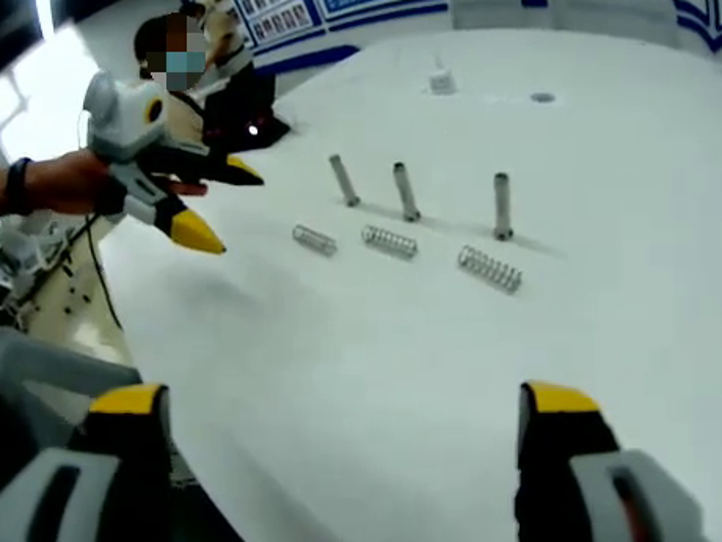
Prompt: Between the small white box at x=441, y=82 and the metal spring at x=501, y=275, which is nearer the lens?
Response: The metal spring is closest.

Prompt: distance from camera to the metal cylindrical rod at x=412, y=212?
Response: 0.30 m.

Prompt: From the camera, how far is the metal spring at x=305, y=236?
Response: Roughly 0.33 m from the viewpoint.

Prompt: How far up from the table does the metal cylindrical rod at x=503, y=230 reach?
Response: It's 0.06 m tall.

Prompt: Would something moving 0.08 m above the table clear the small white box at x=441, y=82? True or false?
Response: true

